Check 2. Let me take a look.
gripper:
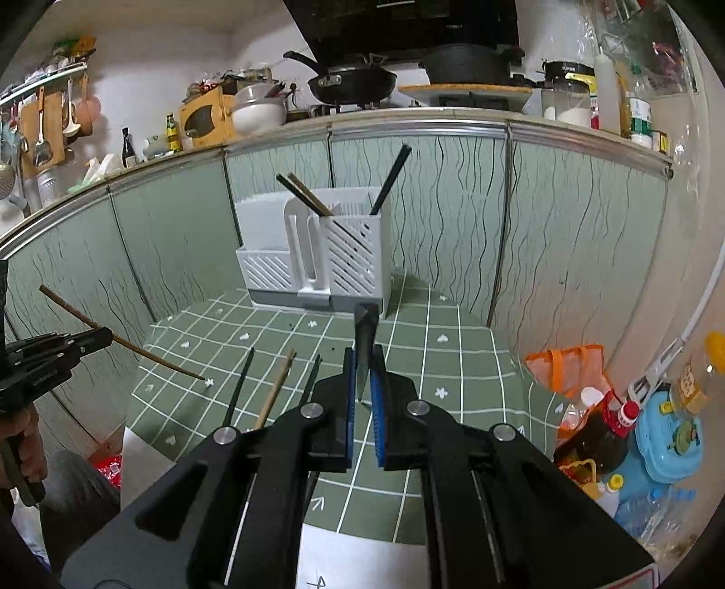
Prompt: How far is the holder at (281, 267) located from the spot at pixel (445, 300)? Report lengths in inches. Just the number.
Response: 10.7

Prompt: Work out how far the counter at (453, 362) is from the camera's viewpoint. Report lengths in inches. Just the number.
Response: 13.1

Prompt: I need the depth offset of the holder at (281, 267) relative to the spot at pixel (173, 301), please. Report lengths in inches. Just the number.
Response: -14.3

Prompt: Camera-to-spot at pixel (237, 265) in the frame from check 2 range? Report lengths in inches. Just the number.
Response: 40.5

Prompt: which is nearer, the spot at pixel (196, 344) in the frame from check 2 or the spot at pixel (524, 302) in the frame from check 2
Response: spot at pixel (196, 344) in the frame from check 2

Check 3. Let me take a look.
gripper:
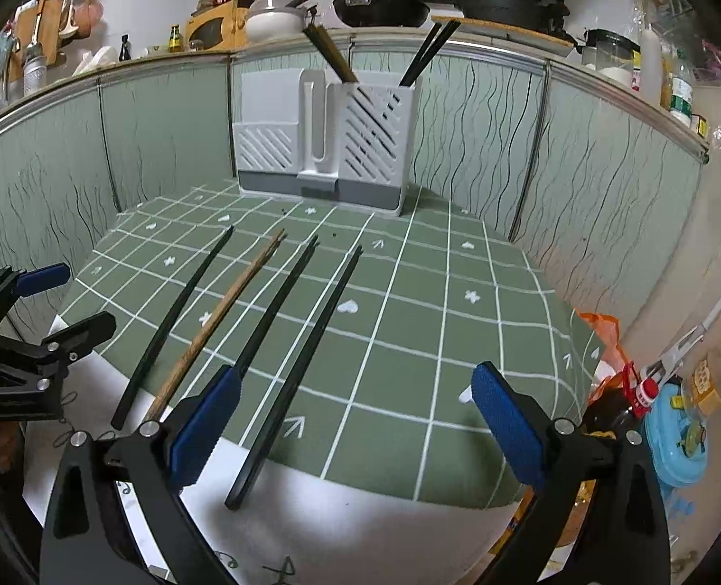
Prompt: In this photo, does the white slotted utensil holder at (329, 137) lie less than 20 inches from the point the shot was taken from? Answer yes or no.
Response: yes

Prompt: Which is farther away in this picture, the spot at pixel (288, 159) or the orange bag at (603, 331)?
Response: orange bag at (603, 331)

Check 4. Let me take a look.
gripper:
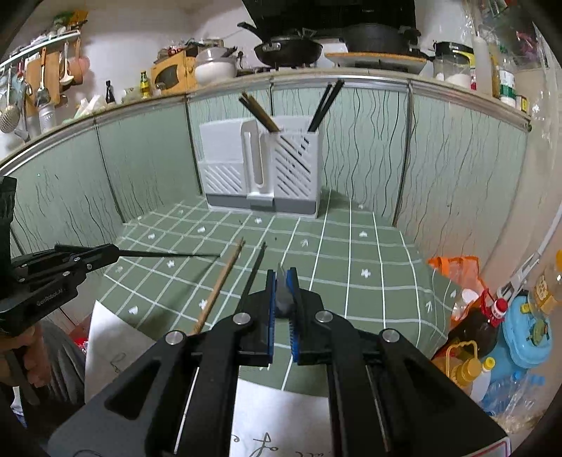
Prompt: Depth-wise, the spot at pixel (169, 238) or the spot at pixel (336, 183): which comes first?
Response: spot at pixel (169, 238)

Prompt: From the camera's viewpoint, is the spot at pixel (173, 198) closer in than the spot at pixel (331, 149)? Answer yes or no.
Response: no

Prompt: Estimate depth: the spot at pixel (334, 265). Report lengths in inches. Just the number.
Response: 11.8

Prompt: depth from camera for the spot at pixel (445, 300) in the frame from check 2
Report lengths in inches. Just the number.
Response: 17.9

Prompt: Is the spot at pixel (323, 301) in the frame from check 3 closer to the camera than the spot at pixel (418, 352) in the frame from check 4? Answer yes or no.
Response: no

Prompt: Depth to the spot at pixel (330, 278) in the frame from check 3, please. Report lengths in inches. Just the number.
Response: 9.8

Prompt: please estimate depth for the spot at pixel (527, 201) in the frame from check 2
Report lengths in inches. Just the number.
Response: 20.0

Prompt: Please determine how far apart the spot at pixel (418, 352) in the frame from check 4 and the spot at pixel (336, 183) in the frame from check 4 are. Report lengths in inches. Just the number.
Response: 27.2

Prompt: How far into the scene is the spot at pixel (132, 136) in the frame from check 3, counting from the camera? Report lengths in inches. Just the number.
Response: 20.2

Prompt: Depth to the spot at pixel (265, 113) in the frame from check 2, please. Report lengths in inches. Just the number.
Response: 28.4

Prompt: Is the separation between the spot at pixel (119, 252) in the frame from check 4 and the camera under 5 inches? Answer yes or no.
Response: no

